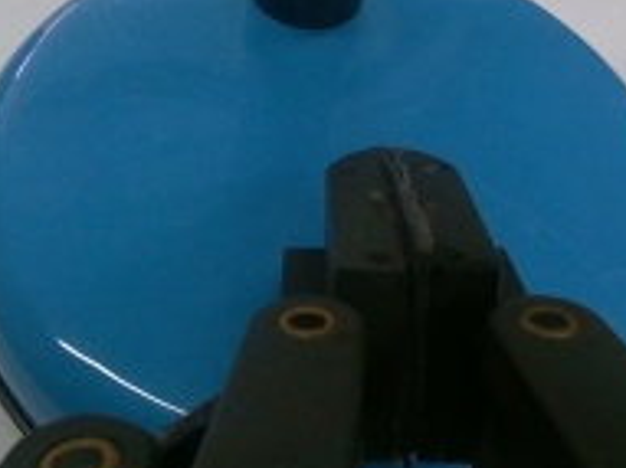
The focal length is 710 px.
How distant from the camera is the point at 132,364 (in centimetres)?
10.4

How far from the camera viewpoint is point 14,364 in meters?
0.11

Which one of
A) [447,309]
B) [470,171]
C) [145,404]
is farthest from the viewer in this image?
[470,171]

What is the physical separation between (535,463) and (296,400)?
0.02 metres

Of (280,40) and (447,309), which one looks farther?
(280,40)

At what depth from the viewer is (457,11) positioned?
153 mm

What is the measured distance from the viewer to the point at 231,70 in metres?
0.14

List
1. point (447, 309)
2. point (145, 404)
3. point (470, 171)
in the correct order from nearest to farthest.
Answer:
point (447, 309) < point (145, 404) < point (470, 171)

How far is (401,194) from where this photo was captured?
0.09 m

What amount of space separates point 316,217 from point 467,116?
0.128 ft

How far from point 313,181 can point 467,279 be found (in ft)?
0.17

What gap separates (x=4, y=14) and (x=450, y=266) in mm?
146

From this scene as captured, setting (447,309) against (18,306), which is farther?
(18,306)

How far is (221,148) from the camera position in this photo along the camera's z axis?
0.412 feet

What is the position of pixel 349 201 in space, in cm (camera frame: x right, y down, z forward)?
(0.5, -0.4, 9.3)

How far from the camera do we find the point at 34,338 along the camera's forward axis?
0.353ft

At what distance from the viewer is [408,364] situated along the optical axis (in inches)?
3.14

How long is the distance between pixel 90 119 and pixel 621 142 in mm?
100

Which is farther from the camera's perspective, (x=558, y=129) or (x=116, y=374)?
(x=558, y=129)

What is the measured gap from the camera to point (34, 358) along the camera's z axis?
0.11m

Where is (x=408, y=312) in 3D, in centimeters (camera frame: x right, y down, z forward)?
(1.0, 0.9, 7.9)

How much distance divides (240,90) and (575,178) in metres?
0.06

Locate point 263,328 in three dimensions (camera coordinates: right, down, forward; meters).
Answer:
(-0.005, 0.009, 0.072)
